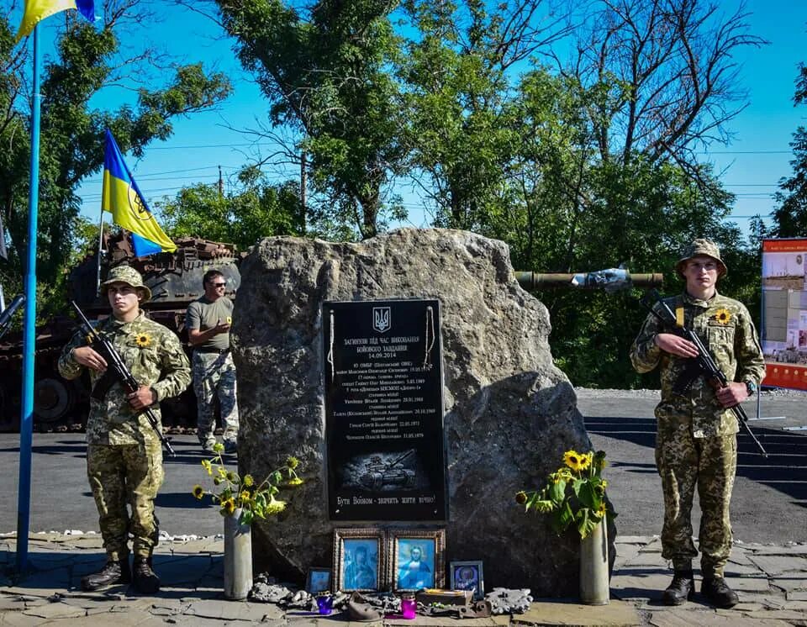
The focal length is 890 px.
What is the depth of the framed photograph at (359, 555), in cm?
509.4
